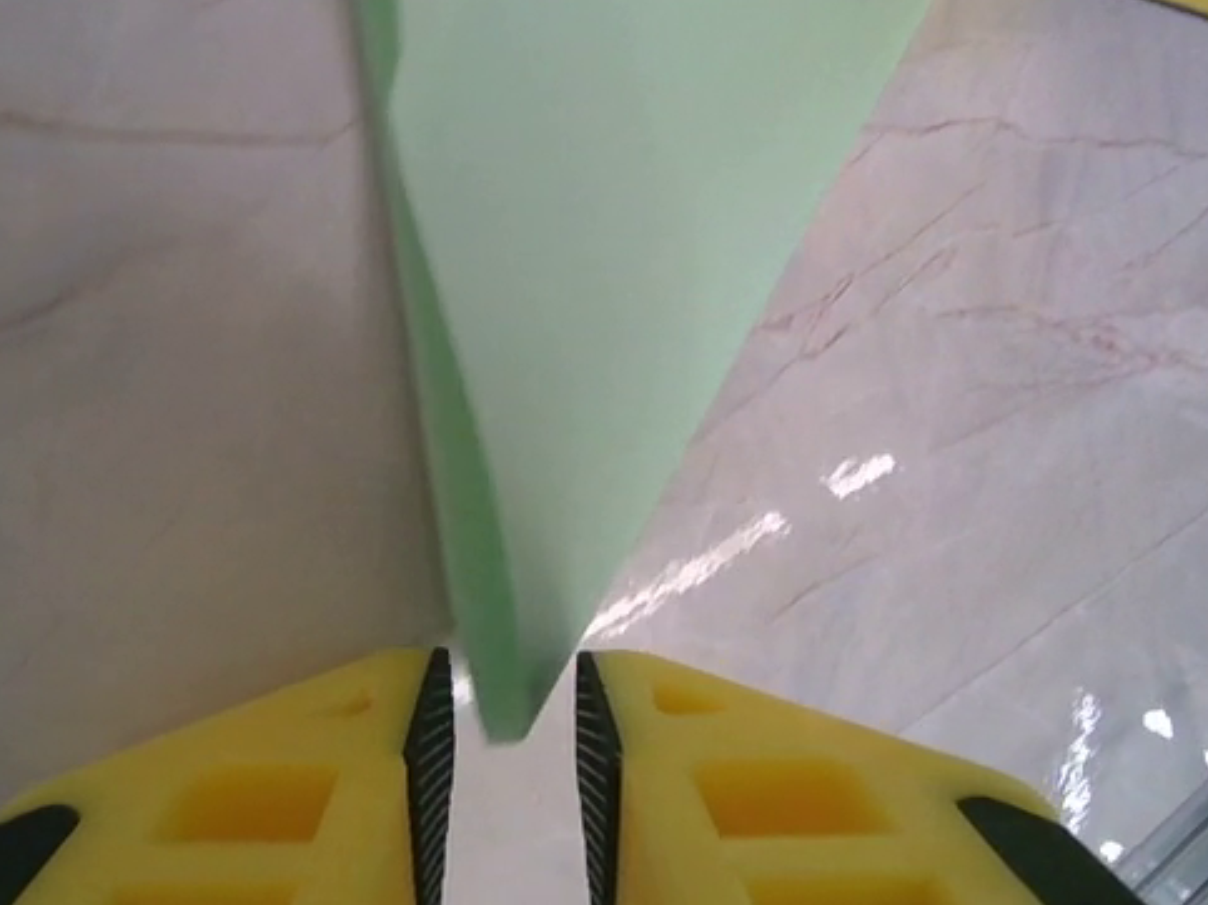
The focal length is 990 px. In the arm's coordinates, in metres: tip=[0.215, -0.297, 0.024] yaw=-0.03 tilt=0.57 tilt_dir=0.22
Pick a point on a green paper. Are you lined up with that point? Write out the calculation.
Green paper: pixel (637, 11)
Going straight down, the gripper lands at: (472, 656)
Offset right in the image ≈ 0.017 m
Offset up in the image ≈ 0.062 m
Image right, in the arm's axes = (cos(yaw), sin(yaw)) = (cos(-0.03), sin(-0.03)) = (1.000, -0.030)
Image up, in the arm's axes = (-sin(yaw), cos(yaw)) = (0.030, 1.000)
Move = offset right · image right + offset up · image up = 0.017 · (1.000, -0.030) + 0.062 · (0.030, 1.000) = (0.019, 0.061) m
New position = tip + move = (0.215, -0.297) + (0.019, 0.061) = (0.234, -0.236) m
Distance to move = √(0.019² + 0.061²) = 0.064 m
Lined up (within 0.02 m)? 0.064 ≥ 0.02, so no
